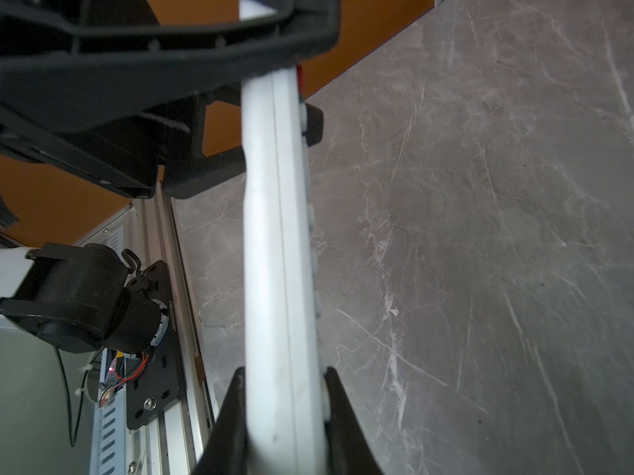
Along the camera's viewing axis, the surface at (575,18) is 39 cm out.
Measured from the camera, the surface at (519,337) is 23 cm away.
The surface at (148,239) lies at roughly 45 cm from the camera.
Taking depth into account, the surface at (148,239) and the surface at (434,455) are 47 cm apart.
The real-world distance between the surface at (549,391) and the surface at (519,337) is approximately 3 cm.
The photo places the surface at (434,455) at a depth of 21 cm.
